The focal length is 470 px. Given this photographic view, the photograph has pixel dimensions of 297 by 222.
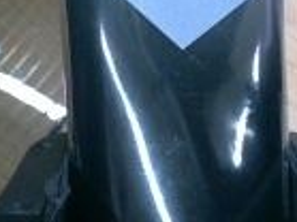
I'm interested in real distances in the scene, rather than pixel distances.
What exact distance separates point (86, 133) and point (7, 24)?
257mm

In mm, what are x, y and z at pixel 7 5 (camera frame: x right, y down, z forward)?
(-96, -72, 319)

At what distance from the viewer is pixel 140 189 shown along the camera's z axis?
0.075 metres

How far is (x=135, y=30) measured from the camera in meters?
0.076

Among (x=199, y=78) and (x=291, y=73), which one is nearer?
(x=199, y=78)

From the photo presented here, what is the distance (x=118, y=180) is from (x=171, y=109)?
0.014 meters

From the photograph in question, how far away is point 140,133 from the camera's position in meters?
0.076

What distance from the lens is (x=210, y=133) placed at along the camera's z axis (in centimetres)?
7.7

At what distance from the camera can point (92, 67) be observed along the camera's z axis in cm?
7.7

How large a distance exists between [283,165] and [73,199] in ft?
0.123

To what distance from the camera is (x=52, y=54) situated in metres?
0.301

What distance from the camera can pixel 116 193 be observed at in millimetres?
75

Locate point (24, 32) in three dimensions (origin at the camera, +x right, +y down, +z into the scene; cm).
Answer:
(-8.2, -5.1, 30.9)

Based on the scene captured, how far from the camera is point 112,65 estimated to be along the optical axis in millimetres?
76
